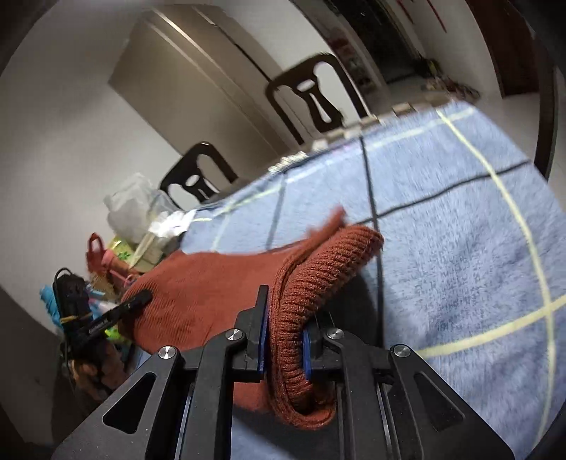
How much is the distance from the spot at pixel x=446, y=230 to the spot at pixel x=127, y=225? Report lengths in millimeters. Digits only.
1075
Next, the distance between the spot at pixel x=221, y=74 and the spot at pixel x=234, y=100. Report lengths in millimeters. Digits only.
158
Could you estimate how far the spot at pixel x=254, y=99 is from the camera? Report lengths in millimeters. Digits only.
923
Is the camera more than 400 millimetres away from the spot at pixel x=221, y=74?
Yes.
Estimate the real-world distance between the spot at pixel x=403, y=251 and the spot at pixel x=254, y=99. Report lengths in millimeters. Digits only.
1046
